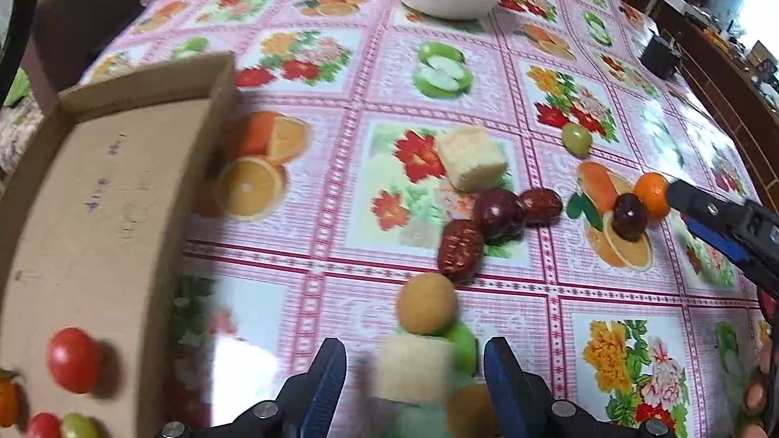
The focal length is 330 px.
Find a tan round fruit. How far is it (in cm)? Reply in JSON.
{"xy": [425, 305], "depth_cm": 13.5}
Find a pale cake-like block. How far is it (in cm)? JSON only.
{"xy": [473, 160], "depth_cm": 16.8}
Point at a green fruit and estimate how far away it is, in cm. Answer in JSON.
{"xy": [575, 135], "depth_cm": 20.9}
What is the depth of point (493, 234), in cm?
16.5
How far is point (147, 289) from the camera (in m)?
0.098
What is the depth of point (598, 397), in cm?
14.5
